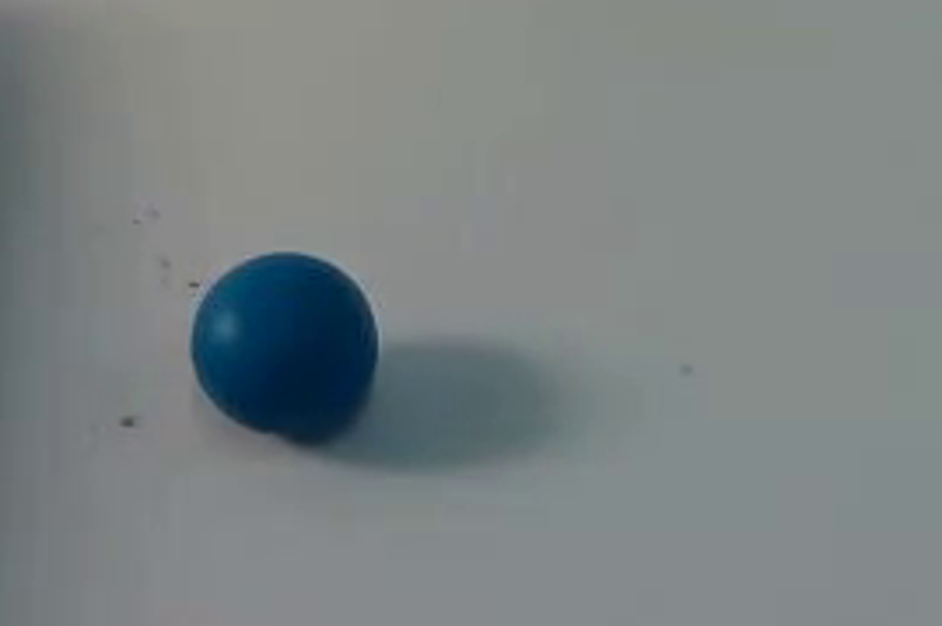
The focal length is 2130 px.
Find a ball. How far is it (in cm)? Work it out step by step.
Position in the image: (288, 344)
Edges: (192, 318), (378, 370)
Span in pixels = √((378 − 192)² + (370 − 318)²) = 193 px
Real span ≈ 4.2 cm
Depth = focal length × real span ÷ span in pixels = 2130 × 4.2 ÷ 193 = 46.4 cm
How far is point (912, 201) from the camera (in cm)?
54.3
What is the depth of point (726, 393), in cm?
49.8
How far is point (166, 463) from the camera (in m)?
0.491
